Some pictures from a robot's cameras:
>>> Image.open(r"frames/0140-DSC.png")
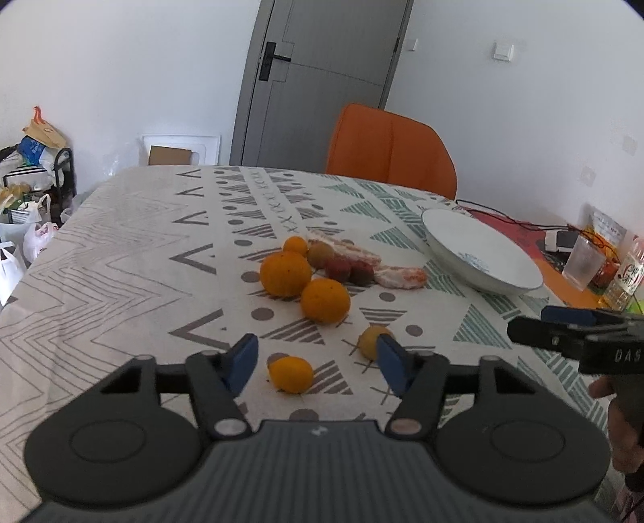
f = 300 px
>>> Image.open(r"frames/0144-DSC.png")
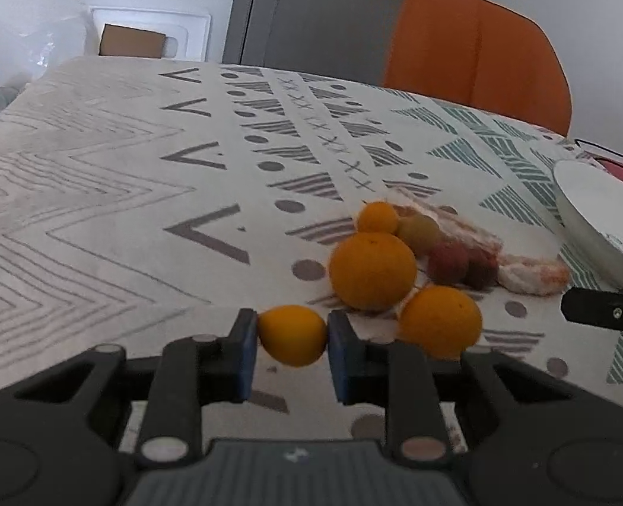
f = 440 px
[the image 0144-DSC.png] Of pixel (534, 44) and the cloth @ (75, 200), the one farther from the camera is pixel (534, 44).
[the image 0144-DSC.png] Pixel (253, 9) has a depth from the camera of 144.4 centimeters.
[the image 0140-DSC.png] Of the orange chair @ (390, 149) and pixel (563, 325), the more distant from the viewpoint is the orange chair @ (390, 149).
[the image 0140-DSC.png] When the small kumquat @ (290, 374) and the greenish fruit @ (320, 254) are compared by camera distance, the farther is the greenish fruit.
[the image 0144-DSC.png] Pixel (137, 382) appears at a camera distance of 9.2 centimeters.
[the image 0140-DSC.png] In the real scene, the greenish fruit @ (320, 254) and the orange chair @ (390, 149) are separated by 72.1 centimeters, point to point.
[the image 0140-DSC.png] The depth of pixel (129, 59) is 104.8 centimeters.
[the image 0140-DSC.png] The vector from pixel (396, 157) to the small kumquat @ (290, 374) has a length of 86.7 centimeters.
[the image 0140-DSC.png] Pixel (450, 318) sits 28.1 centimeters from the camera.
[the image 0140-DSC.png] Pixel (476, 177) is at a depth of 108.8 centimeters.
